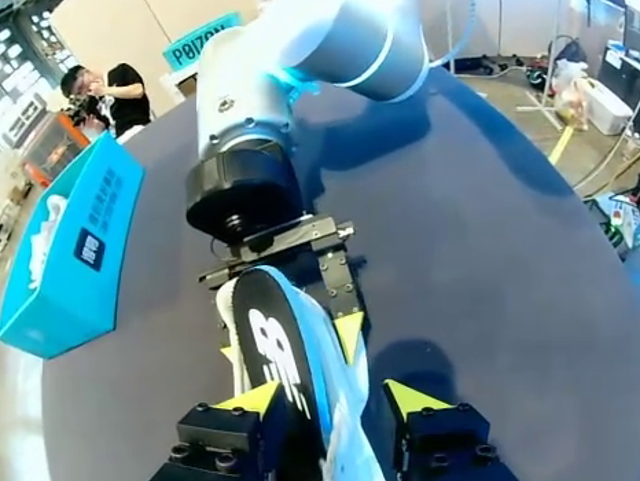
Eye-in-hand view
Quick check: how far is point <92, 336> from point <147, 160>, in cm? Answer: Around 41.5 cm.
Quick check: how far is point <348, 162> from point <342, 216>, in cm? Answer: Around 8.5 cm.
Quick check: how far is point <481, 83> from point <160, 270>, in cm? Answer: Around 222.1 cm.
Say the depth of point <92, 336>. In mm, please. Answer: Around 333 mm.
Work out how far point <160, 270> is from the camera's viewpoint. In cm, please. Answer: Around 36.3 cm.
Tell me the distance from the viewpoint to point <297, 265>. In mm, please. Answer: Around 287 mm.
